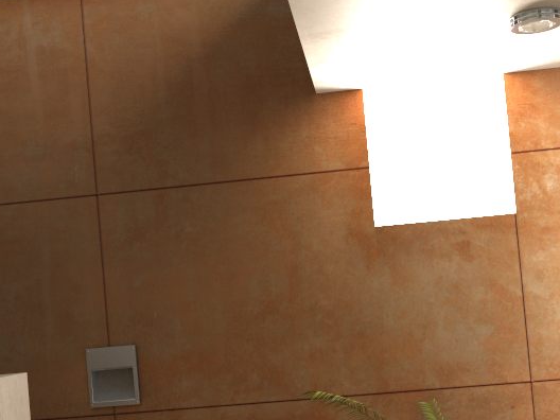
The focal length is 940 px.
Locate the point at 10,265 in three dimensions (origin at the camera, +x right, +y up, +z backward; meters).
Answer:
(-1.20, -0.25, -4.20)

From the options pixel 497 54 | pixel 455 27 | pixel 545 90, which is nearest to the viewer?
pixel 455 27

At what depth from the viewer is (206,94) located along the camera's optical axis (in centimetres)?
418

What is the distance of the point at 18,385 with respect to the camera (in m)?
3.04

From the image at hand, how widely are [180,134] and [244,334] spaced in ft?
3.03

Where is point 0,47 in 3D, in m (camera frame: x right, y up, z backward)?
(-1.26, 0.73, -4.31)

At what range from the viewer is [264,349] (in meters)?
4.04

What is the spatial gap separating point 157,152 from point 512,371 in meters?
1.81

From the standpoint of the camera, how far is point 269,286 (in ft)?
13.3

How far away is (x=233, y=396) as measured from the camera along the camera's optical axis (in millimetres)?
4040

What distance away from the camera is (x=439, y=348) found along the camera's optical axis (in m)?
3.97

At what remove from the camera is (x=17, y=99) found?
4.28 metres

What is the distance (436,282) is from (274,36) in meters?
1.28

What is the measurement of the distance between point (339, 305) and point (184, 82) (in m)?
1.20

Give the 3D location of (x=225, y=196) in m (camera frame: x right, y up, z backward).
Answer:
(-0.24, 0.06, -4.13)

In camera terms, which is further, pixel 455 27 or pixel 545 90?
pixel 545 90

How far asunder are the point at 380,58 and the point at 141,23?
1188 mm

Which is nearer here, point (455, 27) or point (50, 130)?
point (455, 27)

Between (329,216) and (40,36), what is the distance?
1.53 meters

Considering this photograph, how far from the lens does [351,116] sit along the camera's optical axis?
13.5ft

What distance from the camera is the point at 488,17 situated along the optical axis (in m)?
3.24

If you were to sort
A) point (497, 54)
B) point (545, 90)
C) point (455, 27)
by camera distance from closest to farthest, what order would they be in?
point (455, 27)
point (497, 54)
point (545, 90)

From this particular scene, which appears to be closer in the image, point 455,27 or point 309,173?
point 455,27
